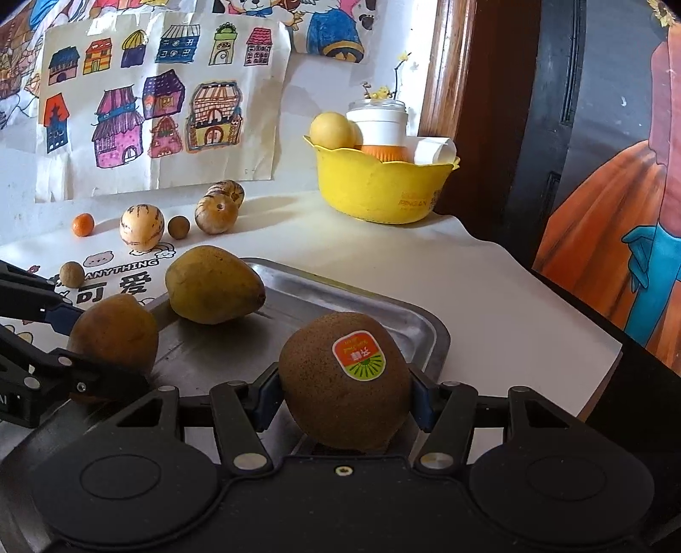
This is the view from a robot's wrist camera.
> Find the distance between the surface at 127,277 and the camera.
24.9 cm.
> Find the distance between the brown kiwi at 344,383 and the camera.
10.4 cm.
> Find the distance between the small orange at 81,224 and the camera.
29.5 cm.
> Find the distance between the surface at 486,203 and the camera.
55.6 cm.
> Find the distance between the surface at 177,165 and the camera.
36.9 cm.
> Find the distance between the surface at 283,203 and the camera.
44.1 cm.
